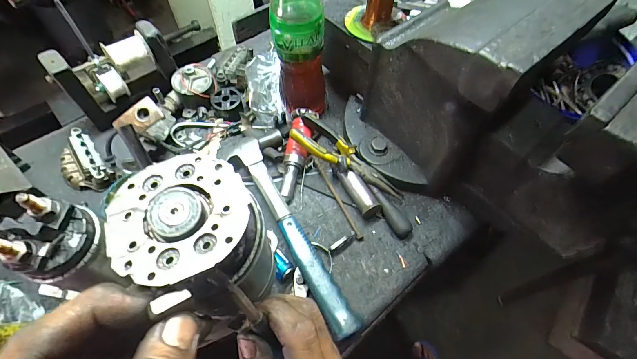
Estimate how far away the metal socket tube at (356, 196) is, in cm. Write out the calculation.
Edges: (337, 170), (370, 219)
True size across the view ~ 9.1 cm
Apparent size = sqrt((370 - 337)**2 + (219 - 170)**2) = 59 px
Focal length ~ 320 px
Distance = focal length * true size / apparent size = 320 * 9.1 / 59 = 49.4 cm
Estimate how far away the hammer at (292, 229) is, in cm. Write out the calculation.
Edges: (231, 137), (357, 331)
True size across the view ~ 34.4 cm
Apparent size = sqrt((357 - 231)**2 + (331 - 137)**2) = 231 px
Distance = focal length * true size / apparent size = 320 * 34.4 / 231 = 47.7 cm
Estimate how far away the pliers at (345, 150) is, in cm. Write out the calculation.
Edges: (294, 112), (402, 199)
True size across the view ~ 21.7 cm
Apparent size = sqrt((402 - 294)**2 + (199 - 112)**2) = 139 px
Distance = focal length * true size / apparent size = 320 * 21.7 / 139 = 50.0 cm
